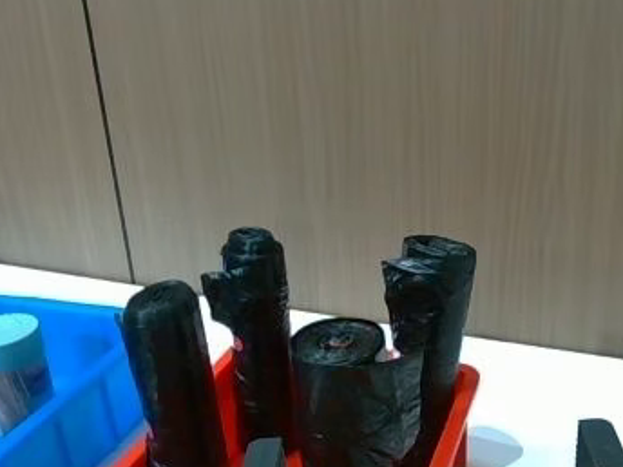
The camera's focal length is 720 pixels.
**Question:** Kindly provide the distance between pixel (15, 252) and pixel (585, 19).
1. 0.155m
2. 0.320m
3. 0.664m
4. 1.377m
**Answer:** 3

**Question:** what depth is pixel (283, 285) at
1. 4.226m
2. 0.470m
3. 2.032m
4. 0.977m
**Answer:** 2

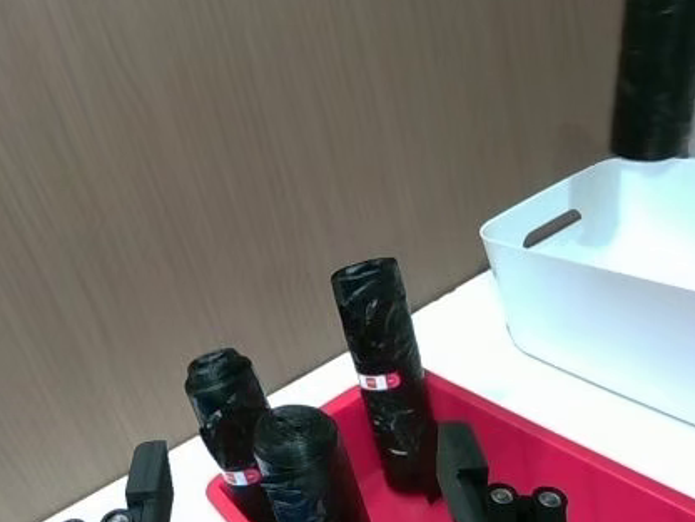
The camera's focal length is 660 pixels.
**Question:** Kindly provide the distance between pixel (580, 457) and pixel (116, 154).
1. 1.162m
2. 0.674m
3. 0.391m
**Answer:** 3

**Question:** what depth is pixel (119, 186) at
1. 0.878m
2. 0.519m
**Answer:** 2

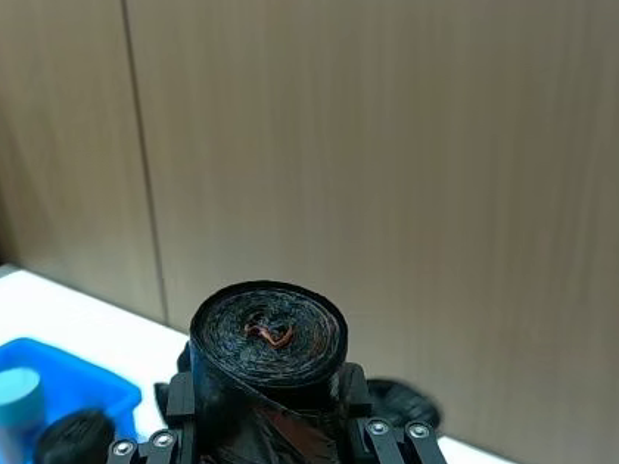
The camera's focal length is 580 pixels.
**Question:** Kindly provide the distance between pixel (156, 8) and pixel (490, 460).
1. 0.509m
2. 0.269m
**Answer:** 1

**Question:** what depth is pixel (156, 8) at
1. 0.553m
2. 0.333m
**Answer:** 1

